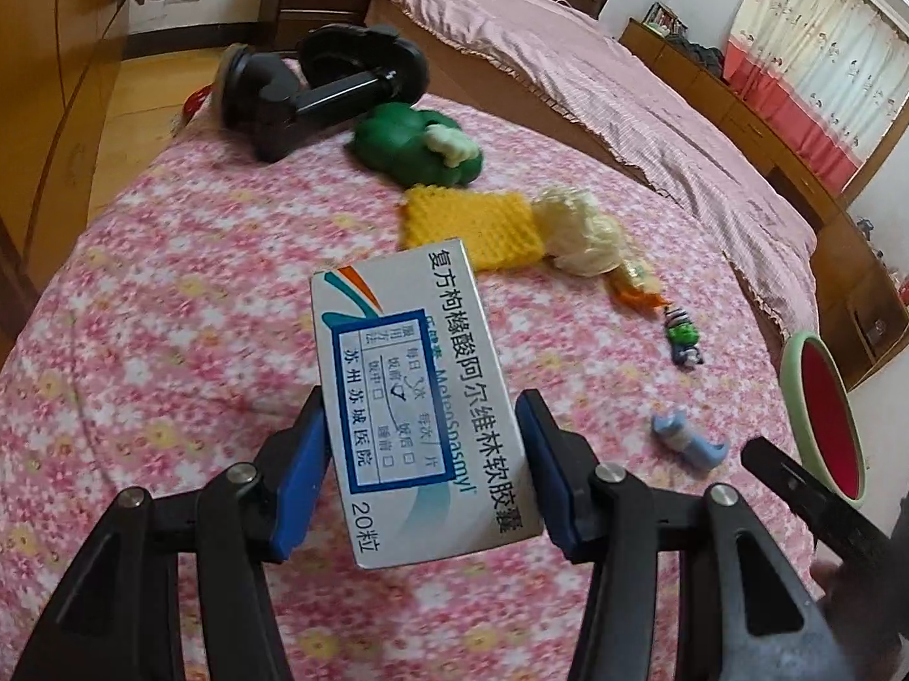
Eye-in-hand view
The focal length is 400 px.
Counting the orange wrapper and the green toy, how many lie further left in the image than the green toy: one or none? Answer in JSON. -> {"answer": "none"}
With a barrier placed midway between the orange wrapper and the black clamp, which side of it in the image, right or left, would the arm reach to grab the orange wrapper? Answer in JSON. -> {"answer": "right"}
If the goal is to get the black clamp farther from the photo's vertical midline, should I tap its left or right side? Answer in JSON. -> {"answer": "right"}
